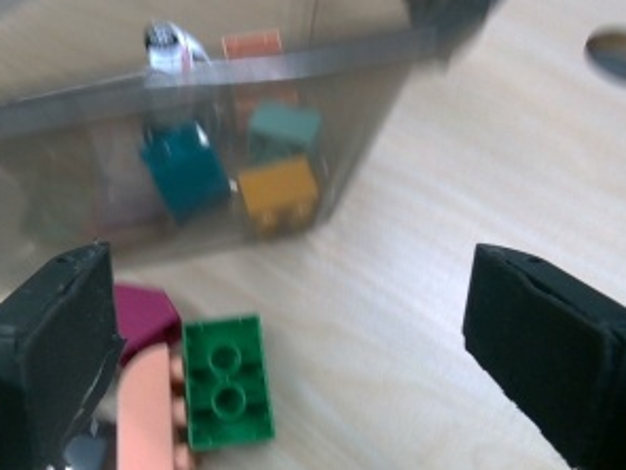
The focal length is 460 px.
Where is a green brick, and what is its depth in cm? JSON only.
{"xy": [227, 384], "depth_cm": 17.8}
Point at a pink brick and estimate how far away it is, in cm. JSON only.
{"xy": [146, 428], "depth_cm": 16.3}
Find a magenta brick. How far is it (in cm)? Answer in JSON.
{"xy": [144, 314], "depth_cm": 18.2}
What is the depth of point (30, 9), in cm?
31.0
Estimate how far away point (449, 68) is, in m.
0.278
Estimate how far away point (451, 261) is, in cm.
22.2
